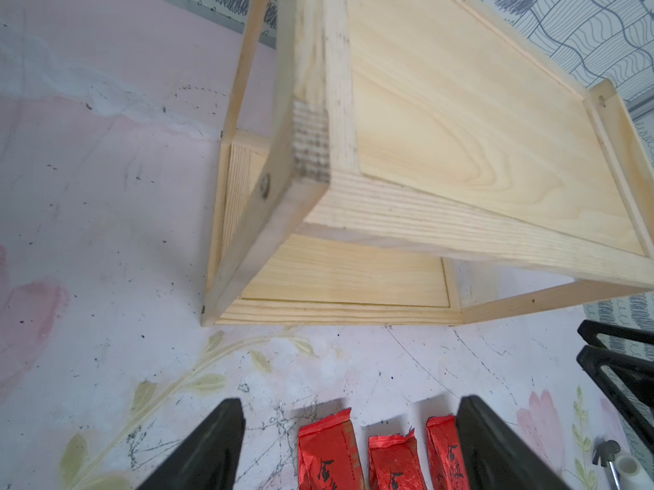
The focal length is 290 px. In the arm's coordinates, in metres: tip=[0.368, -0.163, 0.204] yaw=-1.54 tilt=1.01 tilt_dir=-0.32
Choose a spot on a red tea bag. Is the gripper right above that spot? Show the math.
Red tea bag: at (331, 482)
Spot straight below the gripper: (244, 405)
Error right in the picture ≈ 0.073 m
Error up in the picture ≈ -0.053 m
Picture right, in the arm's axes = (cos(yaw), sin(yaw)) = (cos(-1.54), sin(-1.54)) = (0.031, -1.000)
Picture up, in the arm's axes = (-sin(yaw), cos(yaw)) = (1.000, 0.031)
Move = error right * picture right + error up * picture up = 0.073 * (0.031, -1.000) + (-0.053) * (1.000, 0.031) = (-0.051, -0.075) m
Goal = tip + move = (0.368, -0.163) + (-0.051, -0.075) = (0.317, -0.238) m
Distance to move = sqrt((-0.051)^2 + (-0.075)^2) = 0.091 m
Lined up (within 0.02 m)? 0.091 >= 0.02, so no
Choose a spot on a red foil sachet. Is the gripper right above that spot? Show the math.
Red foil sachet: at (448, 475)
Spot straight below the gripper: (244, 405)
Error right in the picture ≈ 0.207 m
Error up in the picture ≈ -0.061 m
Picture right, in the arm's axes = (cos(yaw), sin(yaw)) = (cos(-1.54), sin(-1.54)) = (0.031, -1.000)
Picture up, in the arm's axes = (-sin(yaw), cos(yaw)) = (1.000, 0.031)
Move = error right * picture right + error up * picture up = 0.207 * (0.031, -1.000) + (-0.061) * (1.000, 0.031) = (-0.055, -0.209) m
Goal = tip + move = (0.368, -0.163) + (-0.055, -0.209) = (0.313, -0.372) m
Distance to move = sqrt((-0.055)^2 + (-0.209)^2) = 0.216 m
Lined up (within 0.02 m)? 0.216 >= 0.02, so no
